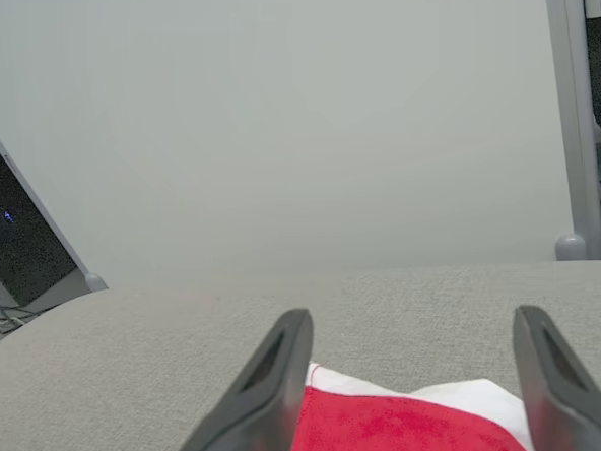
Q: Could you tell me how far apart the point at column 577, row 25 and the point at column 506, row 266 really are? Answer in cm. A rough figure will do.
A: ~30 cm
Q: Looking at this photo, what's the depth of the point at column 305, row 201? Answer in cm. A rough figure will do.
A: ~78 cm
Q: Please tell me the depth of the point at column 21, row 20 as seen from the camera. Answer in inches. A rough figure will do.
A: ~35 in
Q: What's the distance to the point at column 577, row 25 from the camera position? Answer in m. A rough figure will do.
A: ~0.50 m
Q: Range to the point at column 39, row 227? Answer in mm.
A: ~1768 mm
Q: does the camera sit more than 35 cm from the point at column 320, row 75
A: yes
